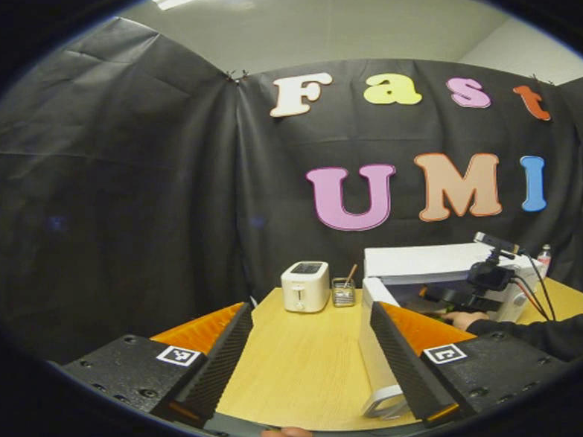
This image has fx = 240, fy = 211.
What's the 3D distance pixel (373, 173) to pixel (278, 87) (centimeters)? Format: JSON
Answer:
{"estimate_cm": 54.4}
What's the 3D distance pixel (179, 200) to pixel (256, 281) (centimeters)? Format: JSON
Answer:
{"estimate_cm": 50.2}
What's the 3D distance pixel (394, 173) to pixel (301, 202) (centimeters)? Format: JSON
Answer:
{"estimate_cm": 35.8}
